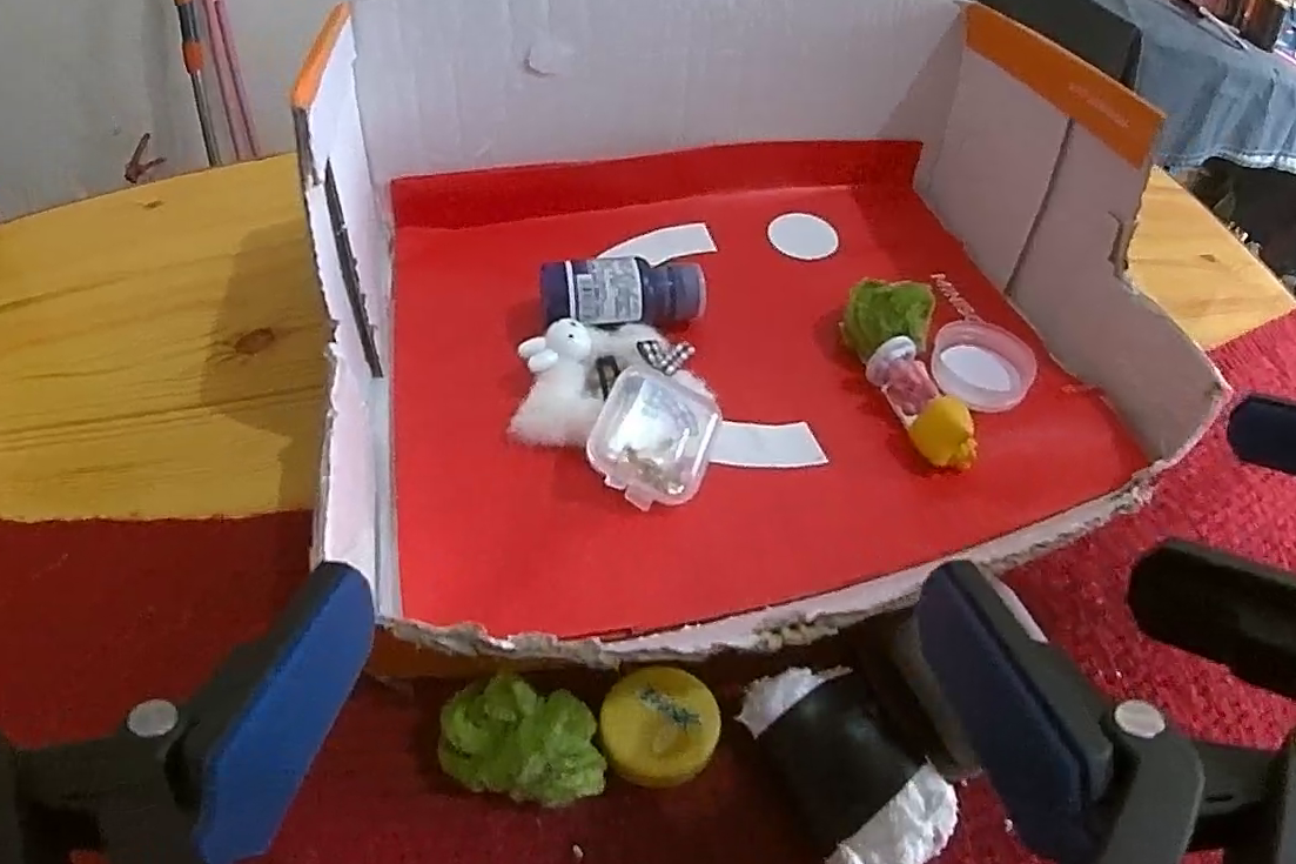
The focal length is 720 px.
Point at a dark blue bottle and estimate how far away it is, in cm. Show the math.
Location: (618, 290)
Edges: (539, 293), (705, 293)
Size in pixels = 705 - 539 = 166 px
True size ≈ 5.9 cm
Depth = focal length · true size / size in pixels = 720 · 5.9 / 166 = 25.6 cm
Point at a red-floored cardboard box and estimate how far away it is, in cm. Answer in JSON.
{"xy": [1078, 106], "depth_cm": 23.2}
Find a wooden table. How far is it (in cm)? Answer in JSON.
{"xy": [53, 354], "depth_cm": 24.7}
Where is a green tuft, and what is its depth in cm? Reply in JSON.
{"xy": [886, 314], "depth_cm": 24.7}
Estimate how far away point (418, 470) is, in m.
0.21
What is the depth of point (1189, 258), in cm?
35.5
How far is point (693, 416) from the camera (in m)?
0.21
